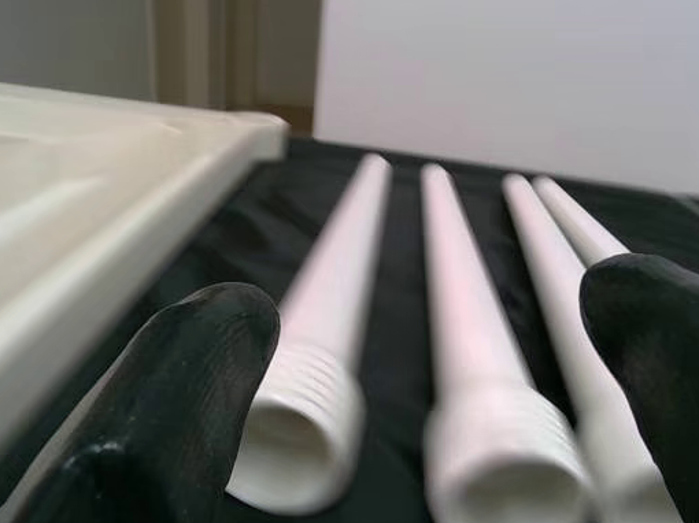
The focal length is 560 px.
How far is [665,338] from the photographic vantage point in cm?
7.2

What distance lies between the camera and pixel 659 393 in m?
0.073

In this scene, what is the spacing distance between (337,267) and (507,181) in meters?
0.324

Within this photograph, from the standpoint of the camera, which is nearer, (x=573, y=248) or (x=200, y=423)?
(x=200, y=423)

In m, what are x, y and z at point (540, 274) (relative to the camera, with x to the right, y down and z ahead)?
(0.114, 0.008, 0.321)

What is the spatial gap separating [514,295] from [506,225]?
0.458 feet

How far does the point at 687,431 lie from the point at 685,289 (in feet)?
0.062

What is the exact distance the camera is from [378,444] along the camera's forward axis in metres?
0.204

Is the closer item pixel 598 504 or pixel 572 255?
pixel 598 504

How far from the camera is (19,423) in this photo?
196mm

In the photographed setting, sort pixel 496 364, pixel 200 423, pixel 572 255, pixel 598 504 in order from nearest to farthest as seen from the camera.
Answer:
pixel 200 423 → pixel 598 504 → pixel 496 364 → pixel 572 255

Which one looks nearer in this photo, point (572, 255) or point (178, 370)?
point (178, 370)

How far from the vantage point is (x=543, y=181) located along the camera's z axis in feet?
1.802

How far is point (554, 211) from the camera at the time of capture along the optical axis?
0.451 metres

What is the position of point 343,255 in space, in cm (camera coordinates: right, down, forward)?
(-0.3, -0.3, 30.6)

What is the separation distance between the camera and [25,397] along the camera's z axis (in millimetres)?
201

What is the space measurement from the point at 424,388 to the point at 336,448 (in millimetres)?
76

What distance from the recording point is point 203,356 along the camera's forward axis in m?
0.071

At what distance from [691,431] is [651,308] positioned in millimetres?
18

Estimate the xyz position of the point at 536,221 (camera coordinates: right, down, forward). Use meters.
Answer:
(0.141, -0.030, 0.408)

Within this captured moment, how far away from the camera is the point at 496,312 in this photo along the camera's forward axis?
263 mm

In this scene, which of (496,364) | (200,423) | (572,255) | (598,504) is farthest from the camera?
(572,255)
